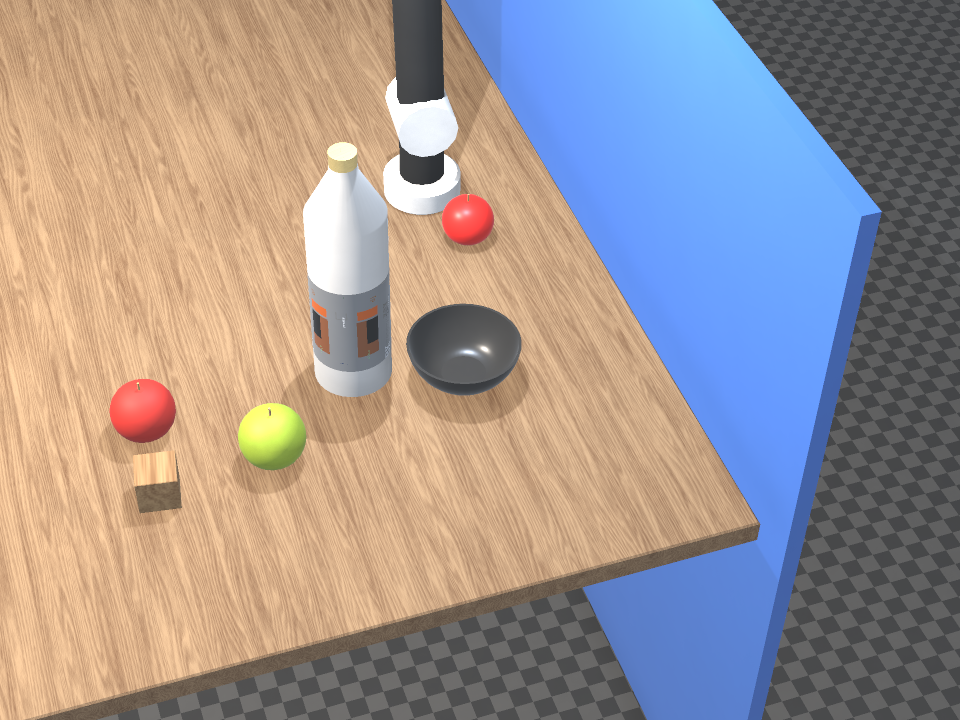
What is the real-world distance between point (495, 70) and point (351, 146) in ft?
2.48

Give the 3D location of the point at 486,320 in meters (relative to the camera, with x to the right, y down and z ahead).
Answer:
(0.007, -0.045, 1.935)

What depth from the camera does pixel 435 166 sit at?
2098 mm

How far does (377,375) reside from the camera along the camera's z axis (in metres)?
1.89

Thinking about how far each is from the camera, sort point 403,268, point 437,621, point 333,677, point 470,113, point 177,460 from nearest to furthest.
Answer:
1. point 437,621
2. point 177,460
3. point 403,268
4. point 470,113
5. point 333,677

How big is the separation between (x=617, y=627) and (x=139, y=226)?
0.91 m

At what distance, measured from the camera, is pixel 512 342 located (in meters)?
1.91

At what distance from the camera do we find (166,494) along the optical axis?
1755 mm

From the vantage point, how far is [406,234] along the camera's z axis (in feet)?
6.88

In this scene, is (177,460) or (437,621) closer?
(437,621)

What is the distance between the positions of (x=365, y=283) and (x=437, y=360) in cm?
18.5

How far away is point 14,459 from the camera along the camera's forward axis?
1820mm

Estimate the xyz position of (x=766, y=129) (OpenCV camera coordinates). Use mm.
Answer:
(275, -222, 1624)

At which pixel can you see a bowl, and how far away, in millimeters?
(463,348), 1944 millimeters

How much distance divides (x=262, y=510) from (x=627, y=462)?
1.296ft

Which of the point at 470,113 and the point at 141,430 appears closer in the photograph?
the point at 141,430

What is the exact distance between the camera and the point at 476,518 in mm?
1772

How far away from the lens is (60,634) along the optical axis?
1.66 meters
